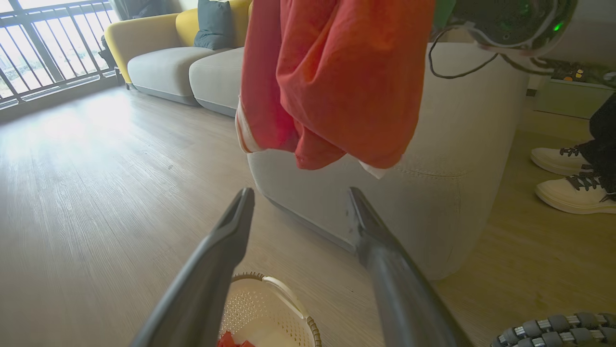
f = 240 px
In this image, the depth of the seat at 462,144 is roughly 39.6 centimeters.
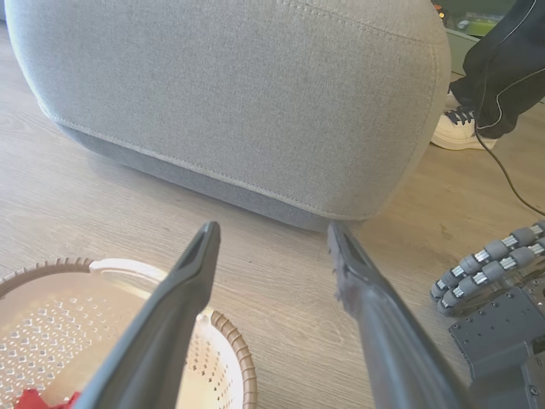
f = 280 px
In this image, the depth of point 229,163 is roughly 37.8 centimeters.
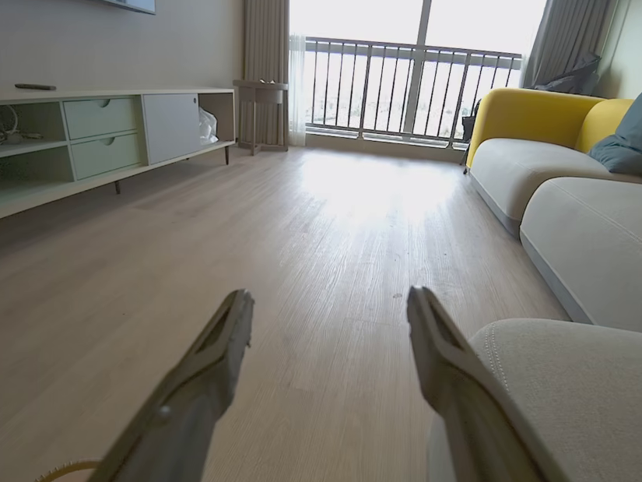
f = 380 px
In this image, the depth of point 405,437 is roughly 71.1 centimeters.
